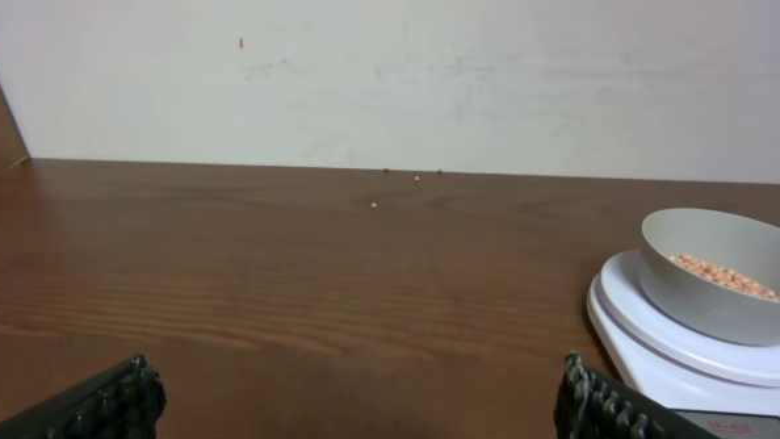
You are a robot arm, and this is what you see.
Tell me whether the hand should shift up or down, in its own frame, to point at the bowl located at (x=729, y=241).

For pointing at the bowl located at (x=729, y=241), the required vertical shift in the end effector's frame is down.

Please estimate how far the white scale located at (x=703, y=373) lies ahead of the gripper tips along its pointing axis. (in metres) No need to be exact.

I'd say 0.14 m.

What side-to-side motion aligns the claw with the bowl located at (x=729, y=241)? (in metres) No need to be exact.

0.29 m right to line up with the bowl located at (x=729, y=241).

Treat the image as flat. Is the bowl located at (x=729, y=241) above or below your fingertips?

In the image, the bowl located at (x=729, y=241) is above the fingertips.

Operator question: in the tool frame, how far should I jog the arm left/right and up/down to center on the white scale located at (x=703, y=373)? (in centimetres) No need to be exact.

To line the gripper up with the white scale located at (x=703, y=373) in its own frame, it should move 22 cm right and 13 cm down.

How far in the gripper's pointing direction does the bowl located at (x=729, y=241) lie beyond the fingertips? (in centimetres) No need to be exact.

It's 23 cm.

